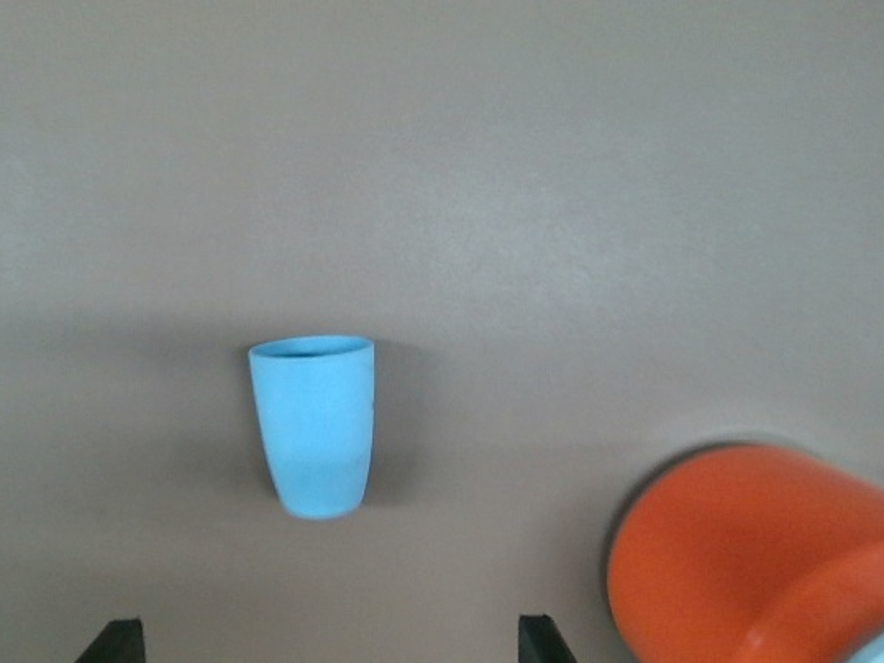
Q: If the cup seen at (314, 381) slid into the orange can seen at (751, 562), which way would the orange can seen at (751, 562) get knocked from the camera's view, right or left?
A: right
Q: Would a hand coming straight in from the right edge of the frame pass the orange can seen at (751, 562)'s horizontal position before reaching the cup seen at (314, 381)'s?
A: yes
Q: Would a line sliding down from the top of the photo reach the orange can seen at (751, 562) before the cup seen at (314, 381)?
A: no
